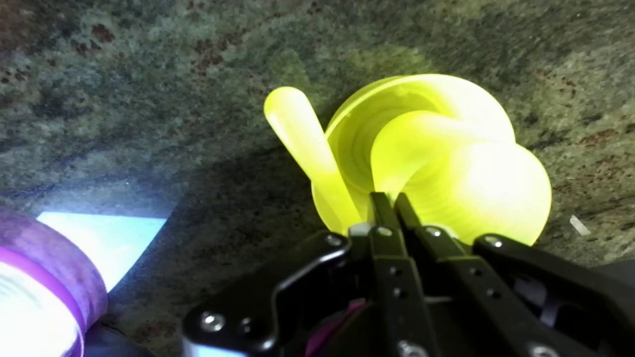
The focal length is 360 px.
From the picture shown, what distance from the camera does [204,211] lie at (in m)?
0.27

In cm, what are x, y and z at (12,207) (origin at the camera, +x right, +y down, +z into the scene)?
(-21.1, 1.9, 25.0)

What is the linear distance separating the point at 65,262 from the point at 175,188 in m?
0.11

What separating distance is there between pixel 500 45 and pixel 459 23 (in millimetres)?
32

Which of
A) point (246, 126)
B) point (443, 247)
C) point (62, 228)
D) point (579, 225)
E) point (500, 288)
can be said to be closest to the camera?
point (500, 288)

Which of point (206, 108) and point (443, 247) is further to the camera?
point (206, 108)

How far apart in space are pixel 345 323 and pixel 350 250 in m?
0.04

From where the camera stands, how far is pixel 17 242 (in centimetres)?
26.5

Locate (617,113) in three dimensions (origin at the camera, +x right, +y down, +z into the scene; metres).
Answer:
(0.212, -0.047, 0.259)

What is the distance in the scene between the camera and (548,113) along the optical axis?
0.833 feet

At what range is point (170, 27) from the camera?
20.5 centimetres

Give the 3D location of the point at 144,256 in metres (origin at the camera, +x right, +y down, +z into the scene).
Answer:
(-0.136, 0.059, 0.281)

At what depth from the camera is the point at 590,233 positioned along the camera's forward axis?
31.4 centimetres

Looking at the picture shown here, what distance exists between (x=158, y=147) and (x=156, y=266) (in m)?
0.10

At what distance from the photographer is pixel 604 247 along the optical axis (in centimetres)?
32.4

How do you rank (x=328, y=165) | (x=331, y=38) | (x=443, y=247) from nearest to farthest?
(x=443, y=247) → (x=328, y=165) → (x=331, y=38)

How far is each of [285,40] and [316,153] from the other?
77 millimetres

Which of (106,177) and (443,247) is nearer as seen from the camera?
(443,247)

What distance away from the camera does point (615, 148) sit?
273mm

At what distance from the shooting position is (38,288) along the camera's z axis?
280 mm

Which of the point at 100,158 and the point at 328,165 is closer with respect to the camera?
the point at 328,165

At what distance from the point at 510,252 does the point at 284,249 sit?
20.1 cm

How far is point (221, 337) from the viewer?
0.08 metres
